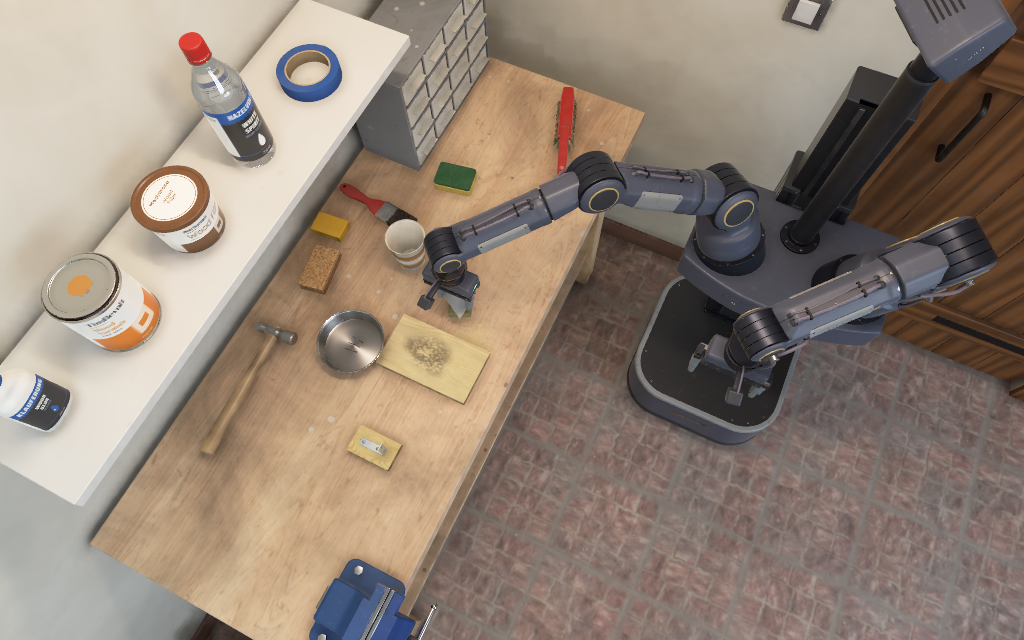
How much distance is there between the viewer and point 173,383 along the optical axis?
142.3cm

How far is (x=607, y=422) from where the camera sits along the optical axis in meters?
2.334

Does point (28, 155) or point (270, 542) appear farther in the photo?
point (270, 542)

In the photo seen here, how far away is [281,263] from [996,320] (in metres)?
2.146

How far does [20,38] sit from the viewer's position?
0.847 m

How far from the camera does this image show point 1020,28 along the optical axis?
1.343m

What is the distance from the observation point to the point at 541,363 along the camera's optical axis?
242.3 cm

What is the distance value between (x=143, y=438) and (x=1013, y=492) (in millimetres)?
2589

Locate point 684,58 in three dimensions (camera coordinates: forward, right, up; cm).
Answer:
(174.8, 45.1, 68.3)

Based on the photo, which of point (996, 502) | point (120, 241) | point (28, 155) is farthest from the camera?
point (996, 502)

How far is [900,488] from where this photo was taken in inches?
87.82

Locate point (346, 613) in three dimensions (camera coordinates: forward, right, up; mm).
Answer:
(1226, -303, -537)

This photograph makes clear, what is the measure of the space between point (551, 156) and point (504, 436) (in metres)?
1.030

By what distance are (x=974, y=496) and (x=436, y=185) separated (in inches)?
79.80

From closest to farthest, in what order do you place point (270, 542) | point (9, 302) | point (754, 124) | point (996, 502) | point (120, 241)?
point (9, 302), point (120, 241), point (270, 542), point (754, 124), point (996, 502)

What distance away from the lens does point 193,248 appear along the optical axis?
1.059 meters

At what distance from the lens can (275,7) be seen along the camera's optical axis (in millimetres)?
1248

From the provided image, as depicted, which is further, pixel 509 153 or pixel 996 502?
pixel 996 502

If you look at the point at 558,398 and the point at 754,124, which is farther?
the point at 558,398

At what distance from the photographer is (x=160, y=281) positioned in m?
1.059

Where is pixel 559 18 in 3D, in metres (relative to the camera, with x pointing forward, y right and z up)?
(1.821, 0.129, 0.820)

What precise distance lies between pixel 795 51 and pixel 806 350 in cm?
119.3

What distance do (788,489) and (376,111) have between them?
69.32 inches
